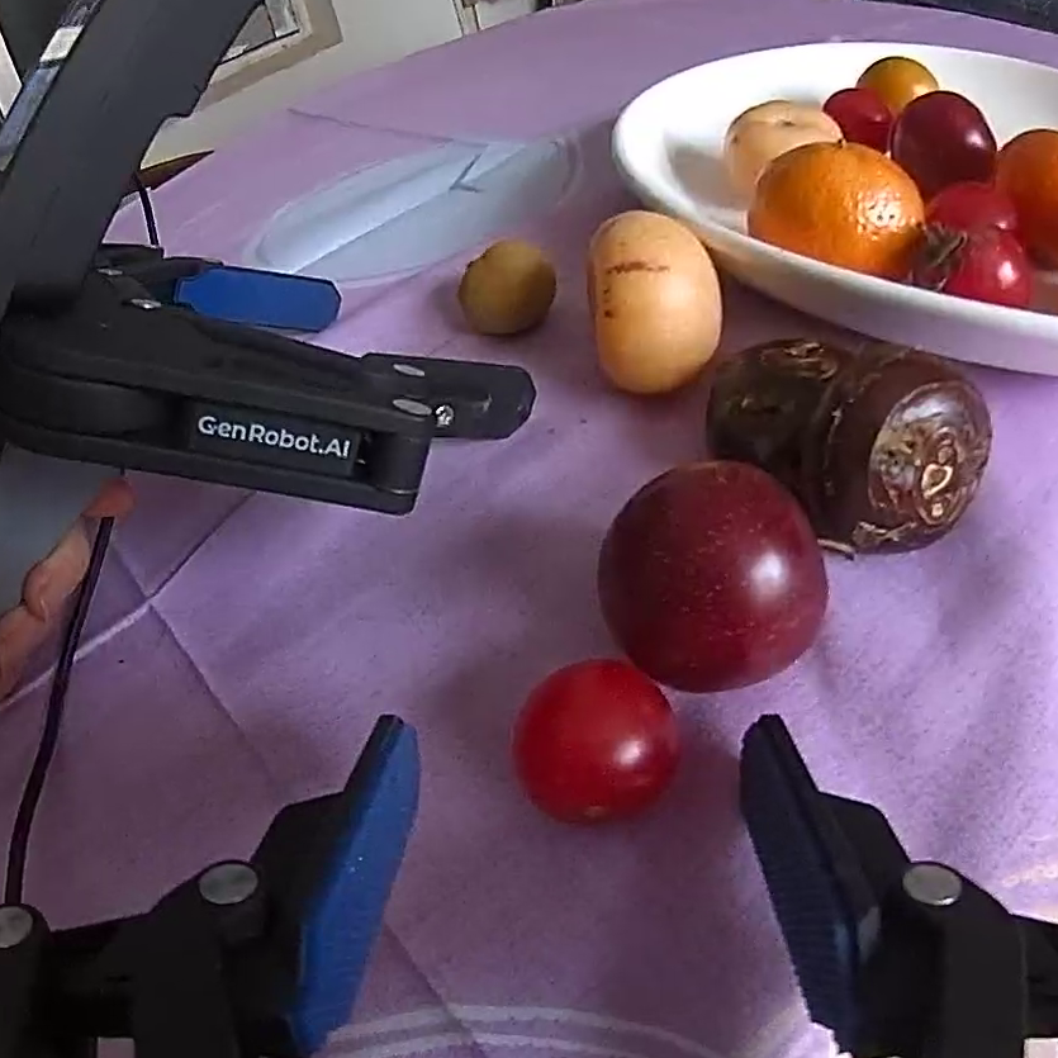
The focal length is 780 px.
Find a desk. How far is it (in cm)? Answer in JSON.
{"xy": [1032, 670], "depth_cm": 13.2}
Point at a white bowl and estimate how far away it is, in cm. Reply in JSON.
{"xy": [663, 142], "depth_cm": 26.6}
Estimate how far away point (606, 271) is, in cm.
17.7
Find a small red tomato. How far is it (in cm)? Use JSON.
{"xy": [593, 740], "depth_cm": 12.0}
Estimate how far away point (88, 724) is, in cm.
16.2
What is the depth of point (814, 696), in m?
0.139
